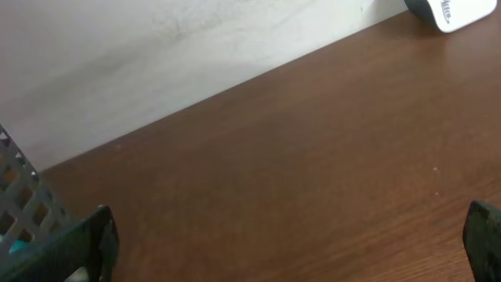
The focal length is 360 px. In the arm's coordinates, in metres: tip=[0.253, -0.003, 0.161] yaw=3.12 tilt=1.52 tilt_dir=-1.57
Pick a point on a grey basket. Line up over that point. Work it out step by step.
Grey basket: at (2, 201)
Going straight down, the gripper lands: below the image
Offset right in the image ≈ -0.274 m
Offset up in the image ≈ 0.139 m
Image right, in the arm's axes = (cos(yaw), sin(yaw)) = (cos(3.12), sin(3.12)) = (-1.000, 0.022)
Image up, in the arm's axes = (-sin(yaw), cos(yaw)) = (-0.022, -1.000)
Move = offset right × image right + offset up × image up = -0.274 × (-1.000, 0.022) + 0.139 × (-0.022, -1.000) = (0.271, -0.145) m
Goal = tip + move = (0.253, -0.003) + (0.271, -0.145) = (0.524, -0.148) m
Distance to move = √(0.271² + (-0.145)²) = 0.307 m
Lined up before the move (within 0.02 m)? 0.307 ≥ 0.02, so no
